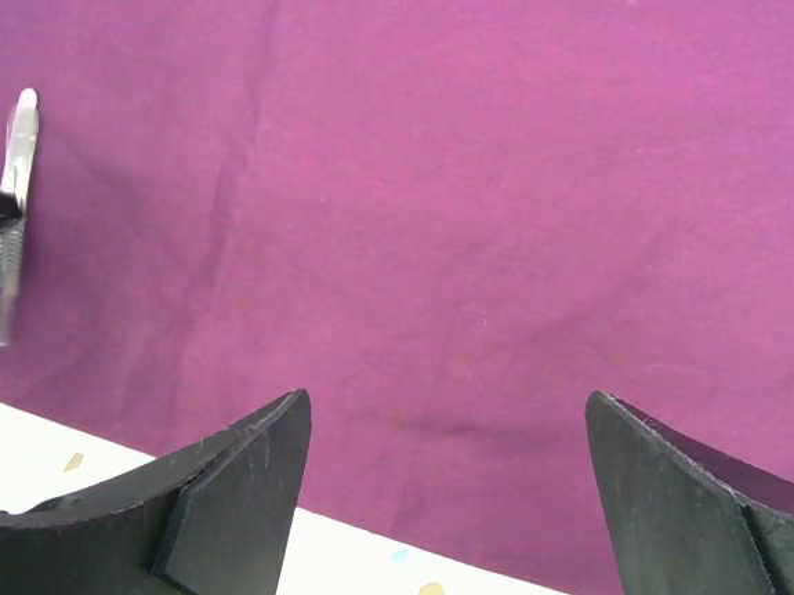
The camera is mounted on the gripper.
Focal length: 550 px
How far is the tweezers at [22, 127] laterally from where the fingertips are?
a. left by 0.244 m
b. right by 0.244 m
a.
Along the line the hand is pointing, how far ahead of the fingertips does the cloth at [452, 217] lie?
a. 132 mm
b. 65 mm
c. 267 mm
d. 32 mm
a.
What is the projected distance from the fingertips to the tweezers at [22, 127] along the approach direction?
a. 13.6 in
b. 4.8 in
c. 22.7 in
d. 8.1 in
d.
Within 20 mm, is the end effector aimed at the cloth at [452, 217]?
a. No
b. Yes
a.
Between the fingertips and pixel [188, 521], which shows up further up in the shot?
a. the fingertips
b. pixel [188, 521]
a.
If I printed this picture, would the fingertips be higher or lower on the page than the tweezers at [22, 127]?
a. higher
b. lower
b.
